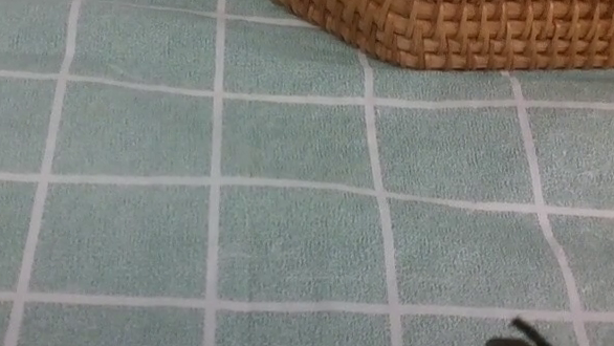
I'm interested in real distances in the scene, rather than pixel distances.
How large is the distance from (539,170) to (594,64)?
2.15 inches

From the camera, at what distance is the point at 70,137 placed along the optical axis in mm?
272

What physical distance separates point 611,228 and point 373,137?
7.2 cm

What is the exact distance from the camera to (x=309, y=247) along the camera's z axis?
25.6 centimetres

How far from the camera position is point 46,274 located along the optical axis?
0.24 metres

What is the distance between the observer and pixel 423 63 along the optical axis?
30.7 cm

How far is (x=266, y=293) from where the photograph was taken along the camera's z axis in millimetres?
245

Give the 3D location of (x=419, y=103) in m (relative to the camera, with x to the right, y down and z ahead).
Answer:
(0.035, -0.022, 0.300)

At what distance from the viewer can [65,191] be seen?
0.26 meters

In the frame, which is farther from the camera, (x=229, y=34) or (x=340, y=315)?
(x=229, y=34)

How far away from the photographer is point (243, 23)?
31.5cm

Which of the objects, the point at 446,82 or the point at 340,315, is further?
the point at 446,82

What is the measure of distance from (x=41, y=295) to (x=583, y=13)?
187mm

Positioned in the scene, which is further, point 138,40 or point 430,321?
point 138,40

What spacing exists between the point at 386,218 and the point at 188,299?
0.06 meters

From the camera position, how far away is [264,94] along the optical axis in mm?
294

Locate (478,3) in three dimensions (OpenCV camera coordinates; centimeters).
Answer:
(5.2, -5.2, 29.4)

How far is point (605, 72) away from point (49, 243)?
0.19 meters

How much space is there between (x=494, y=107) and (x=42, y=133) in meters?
0.14

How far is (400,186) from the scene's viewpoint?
27.6cm

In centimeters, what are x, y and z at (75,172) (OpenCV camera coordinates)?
(-6.5, 0.0, 26.3)
